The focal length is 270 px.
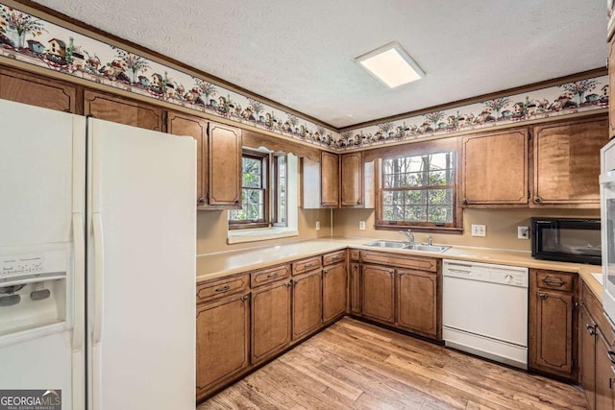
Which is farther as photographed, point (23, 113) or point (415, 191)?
point (415, 191)

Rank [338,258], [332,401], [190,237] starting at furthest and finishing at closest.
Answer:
1. [338,258]
2. [332,401]
3. [190,237]

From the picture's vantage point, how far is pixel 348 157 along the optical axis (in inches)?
149

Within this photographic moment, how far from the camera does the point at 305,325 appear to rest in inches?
107

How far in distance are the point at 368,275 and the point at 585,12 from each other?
2610 mm

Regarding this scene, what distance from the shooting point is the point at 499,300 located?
2.36 m

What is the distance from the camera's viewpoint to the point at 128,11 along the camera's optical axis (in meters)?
1.56

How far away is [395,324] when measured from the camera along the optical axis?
2.91 m

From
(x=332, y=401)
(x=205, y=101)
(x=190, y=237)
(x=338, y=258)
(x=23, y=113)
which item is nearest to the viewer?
(x=23, y=113)

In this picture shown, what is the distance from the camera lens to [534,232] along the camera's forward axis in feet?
7.81

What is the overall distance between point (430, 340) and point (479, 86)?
2.48 m

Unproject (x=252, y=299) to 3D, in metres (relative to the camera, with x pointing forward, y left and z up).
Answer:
(2.20, 0.44, -0.76)

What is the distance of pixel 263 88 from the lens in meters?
2.61

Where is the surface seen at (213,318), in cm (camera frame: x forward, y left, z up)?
(192, 66, -80)

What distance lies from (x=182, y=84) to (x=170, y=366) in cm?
199

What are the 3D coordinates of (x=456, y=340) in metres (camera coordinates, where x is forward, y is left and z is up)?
(2.55, -1.39, -1.26)

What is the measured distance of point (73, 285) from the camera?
116cm

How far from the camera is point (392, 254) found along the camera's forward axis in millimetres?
2914

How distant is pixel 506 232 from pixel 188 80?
10.9 feet

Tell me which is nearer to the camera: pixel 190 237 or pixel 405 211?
pixel 190 237

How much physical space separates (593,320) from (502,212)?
1383mm

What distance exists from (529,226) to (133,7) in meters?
3.60

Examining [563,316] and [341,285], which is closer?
[563,316]
